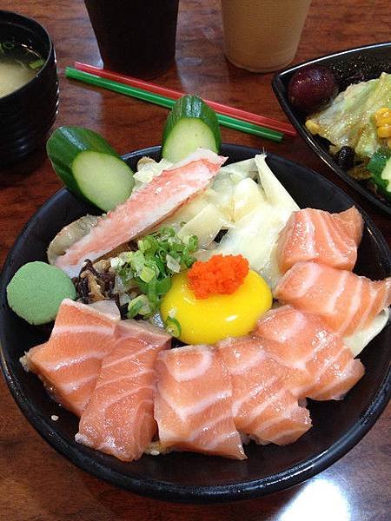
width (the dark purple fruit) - 2.6 cm.
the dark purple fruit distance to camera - 47.9 cm.
